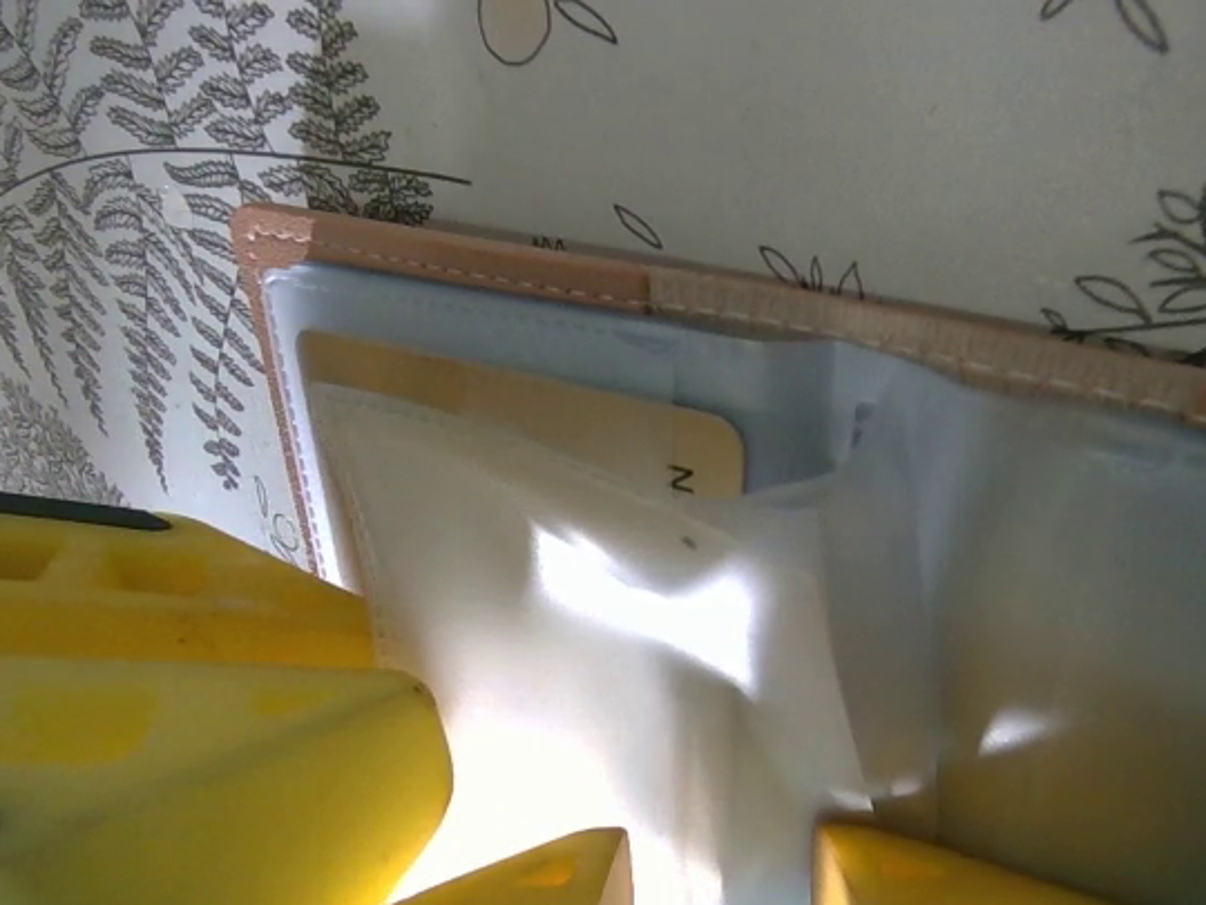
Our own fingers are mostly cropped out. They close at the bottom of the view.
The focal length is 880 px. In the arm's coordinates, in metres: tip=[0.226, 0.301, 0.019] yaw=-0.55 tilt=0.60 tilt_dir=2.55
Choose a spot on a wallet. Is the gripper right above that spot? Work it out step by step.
Wallet: at (1115, 664)
Where the gripper would land: (741, 853)
Offset right in the image ≈ 0.033 m
Offset up in the image ≈ 0.033 m
Image right, in the arm's axes = (cos(yaw), sin(yaw)) = (cos(-0.55), sin(-0.55)) = (0.853, -0.523)
Image up, in the arm's axes = (-sin(yaw), cos(yaw)) = (0.523, 0.853)
Move = offset right × image right + offset up × image up = 0.033 × (0.853, -0.523) + 0.033 × (0.523, 0.853) = (0.045, 0.011) m
Target = tip + move = (0.226, 0.301) + (0.045, 0.011) = (0.271, 0.312) m
Distance to move = √(0.045² + 0.011²) = 0.046 m
Lined up (within 0.02 m)? 0.046 ≥ 0.02, so no
